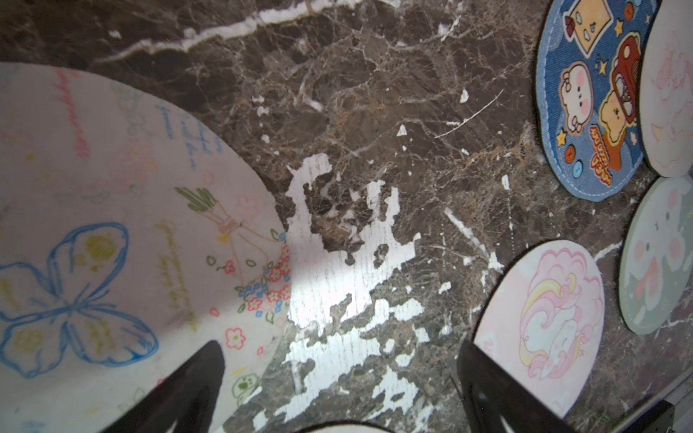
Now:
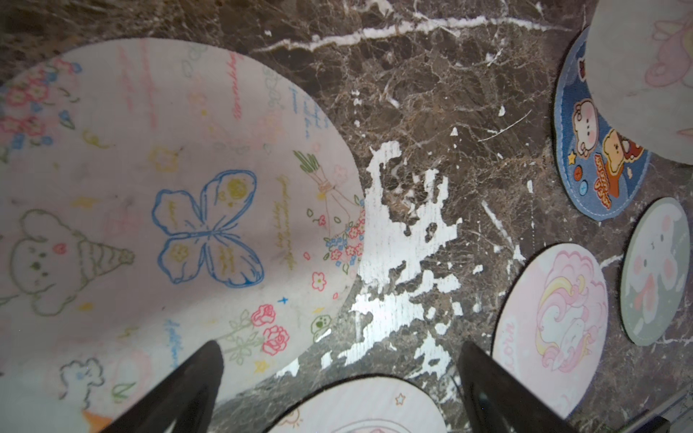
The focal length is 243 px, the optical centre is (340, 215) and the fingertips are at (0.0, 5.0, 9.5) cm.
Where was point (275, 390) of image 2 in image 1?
out of view
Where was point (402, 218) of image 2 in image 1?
[341, 246]
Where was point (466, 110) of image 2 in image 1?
[416, 101]
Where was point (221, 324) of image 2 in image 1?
[106, 411]
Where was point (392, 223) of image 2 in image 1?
[329, 253]
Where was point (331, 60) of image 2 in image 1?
[217, 59]
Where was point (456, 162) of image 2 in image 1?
[407, 167]
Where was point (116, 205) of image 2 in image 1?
out of view
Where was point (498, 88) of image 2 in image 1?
[458, 68]
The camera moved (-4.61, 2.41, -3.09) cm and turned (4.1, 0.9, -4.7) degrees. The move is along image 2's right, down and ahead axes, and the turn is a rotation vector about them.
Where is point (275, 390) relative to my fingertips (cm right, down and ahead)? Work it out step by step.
Match in image 1: out of view, so can't triangulate
Depth ~ 14.5 cm
Right of the camera ~ -3.9 cm
Down from the camera ~ 9.8 cm
Offset = (right, down, depth) - fingertips = (-3.9, 9.8, 14.5) - (0.0, 5.0, 9.5) = (-3.9, 4.8, 5.0) cm
Between the fingers? no
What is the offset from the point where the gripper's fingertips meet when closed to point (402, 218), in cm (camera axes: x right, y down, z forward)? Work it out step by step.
Match in image 1: (341, 246)
Lens distortion: small
Without the rotation = (341, 246) rotated by (-4.1, -0.9, 4.7) degrees = (334, 264)
Parallax in x = 334 - 402 = -68 px
Pixels from centre = 334 - 340 = -6 px
Depth = (focal length * move right - pixels from centre * move ahead) / parallax = (243 * (-4.61) - (-6) * (-3.09)) / (-68) = (-1120.23 - 18.54) / (-68) = -1138.77 / (-68) = 16.7 cm
Right of the camera = (x - centre x) * depth / focal length = (402 - 340) * 16.7 / 243 = 4.3 cm
Down from the camera = (y - centre y) * depth / focal length = (218 - 215) * 16.7 / 243 = 0.2 cm
Offset = (right, down, depth) - fingertips = (4.3, 0.2, 16.7) - (0.0, 5.0, 9.5) = (4.3, -4.8, 7.2) cm
Between the fingers? no
